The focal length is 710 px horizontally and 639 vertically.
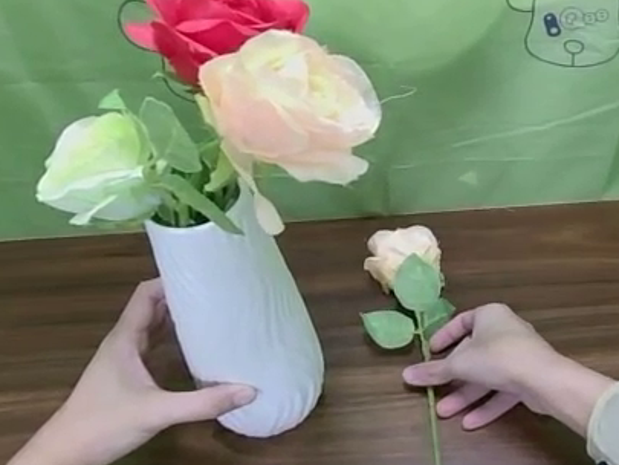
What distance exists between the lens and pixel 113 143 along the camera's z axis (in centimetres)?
38.2

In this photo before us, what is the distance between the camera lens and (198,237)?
1.352ft

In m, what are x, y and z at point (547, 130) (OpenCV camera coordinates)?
(0.226, -0.107, 0.647)

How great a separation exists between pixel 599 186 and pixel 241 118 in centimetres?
50.3

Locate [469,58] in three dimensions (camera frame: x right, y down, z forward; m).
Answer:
(0.135, -0.163, 0.581)

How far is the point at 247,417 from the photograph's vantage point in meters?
0.528

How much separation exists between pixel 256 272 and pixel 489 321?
0.201m

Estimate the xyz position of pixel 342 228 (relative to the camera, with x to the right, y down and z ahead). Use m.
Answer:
(0.036, -0.005, 0.756)

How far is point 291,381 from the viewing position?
0.515 m

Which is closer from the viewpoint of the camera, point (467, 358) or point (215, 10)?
point (215, 10)

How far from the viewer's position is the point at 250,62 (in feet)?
0.932

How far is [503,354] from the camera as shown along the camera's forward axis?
1.657 feet

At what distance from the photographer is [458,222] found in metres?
0.717

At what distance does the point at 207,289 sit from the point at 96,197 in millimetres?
95

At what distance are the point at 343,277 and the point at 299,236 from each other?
82 mm

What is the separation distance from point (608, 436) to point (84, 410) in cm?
32.3

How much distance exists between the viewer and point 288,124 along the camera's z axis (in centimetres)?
29.1

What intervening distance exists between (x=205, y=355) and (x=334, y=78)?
25.3cm

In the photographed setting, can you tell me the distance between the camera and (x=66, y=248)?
2.494 feet
